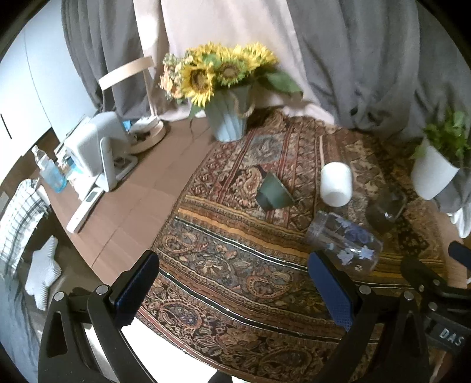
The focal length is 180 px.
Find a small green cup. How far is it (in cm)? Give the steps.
Pixel: (273, 193)
Endpoints: (259, 205), (284, 186)
Apparent span = √((284 - 259)² + (205 - 186)²) = 31 px
True span ≈ 5.5 cm
Depth = focal length · true span / apparent span = 180 · 5.5 / 31 = 31.9 cm
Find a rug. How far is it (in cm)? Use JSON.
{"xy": [235, 265], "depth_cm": 27.4}
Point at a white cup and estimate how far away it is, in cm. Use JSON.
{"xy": [336, 183], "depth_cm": 28.9}
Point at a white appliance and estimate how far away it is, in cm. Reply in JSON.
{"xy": [97, 147], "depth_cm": 33.3}
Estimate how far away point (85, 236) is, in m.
0.336
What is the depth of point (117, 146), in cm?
39.0
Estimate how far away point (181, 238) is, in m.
0.313
